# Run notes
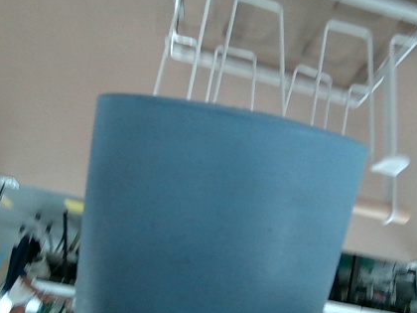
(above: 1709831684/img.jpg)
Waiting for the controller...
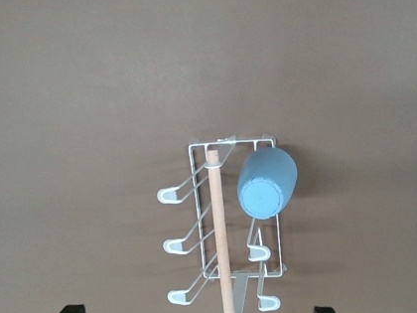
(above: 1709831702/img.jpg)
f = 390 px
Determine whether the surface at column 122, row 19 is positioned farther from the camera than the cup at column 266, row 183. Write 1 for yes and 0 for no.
1
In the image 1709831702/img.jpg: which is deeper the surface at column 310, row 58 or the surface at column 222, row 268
The surface at column 310, row 58
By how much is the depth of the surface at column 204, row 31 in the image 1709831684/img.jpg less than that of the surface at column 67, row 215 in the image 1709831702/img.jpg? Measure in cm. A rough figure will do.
27 centimeters
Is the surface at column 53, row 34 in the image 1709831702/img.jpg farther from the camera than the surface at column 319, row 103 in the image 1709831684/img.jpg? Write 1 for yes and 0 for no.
1
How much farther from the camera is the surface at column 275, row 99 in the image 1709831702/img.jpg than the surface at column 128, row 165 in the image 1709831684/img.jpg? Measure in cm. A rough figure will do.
50 centimeters
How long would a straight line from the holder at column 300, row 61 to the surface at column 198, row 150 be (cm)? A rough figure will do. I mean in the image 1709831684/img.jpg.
Approximately 38 centimeters
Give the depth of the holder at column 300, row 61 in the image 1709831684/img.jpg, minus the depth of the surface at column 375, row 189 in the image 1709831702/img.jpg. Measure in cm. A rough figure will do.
-15 centimeters
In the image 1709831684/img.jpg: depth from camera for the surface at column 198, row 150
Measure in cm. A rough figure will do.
Approximately 8 centimeters
